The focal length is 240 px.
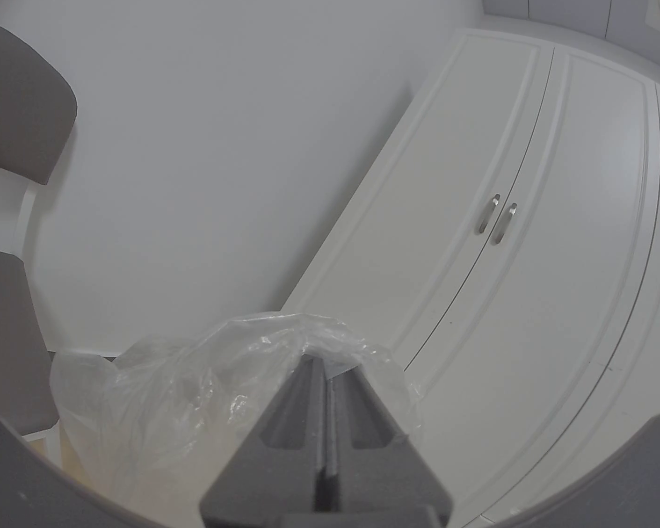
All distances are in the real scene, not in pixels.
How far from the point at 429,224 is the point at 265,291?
27.46 inches

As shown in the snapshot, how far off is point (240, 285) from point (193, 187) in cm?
42.0

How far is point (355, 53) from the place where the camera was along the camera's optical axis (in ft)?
2.071

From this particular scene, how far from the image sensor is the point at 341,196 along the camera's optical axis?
3.315 ft

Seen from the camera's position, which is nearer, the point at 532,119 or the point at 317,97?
the point at 532,119

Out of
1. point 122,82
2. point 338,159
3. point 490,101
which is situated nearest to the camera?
point 122,82

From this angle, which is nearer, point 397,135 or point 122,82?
point 122,82

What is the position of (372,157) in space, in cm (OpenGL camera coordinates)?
(19.1, 47.2, -100.1)

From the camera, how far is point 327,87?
25.57 inches

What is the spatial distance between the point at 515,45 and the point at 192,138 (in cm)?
107.7

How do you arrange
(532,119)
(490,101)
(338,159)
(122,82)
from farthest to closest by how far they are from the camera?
1. (338,159)
2. (490,101)
3. (532,119)
4. (122,82)

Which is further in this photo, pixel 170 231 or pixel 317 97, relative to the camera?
pixel 317 97

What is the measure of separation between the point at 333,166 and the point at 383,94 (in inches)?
15.19

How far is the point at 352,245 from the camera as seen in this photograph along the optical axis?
0.682m

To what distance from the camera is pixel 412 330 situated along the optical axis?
1.832 ft

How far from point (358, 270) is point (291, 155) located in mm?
415

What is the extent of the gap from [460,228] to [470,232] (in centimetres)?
2.7

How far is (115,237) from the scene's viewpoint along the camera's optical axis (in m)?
0.464

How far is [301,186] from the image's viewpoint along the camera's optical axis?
2.702ft

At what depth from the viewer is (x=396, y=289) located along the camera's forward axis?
59.8 centimetres

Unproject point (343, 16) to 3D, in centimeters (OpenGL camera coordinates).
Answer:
(4.7, 76.6, -51.4)

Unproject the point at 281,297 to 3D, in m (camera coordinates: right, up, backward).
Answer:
(-0.219, -0.154, -1.099)

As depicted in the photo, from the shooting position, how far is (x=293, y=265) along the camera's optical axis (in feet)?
3.384
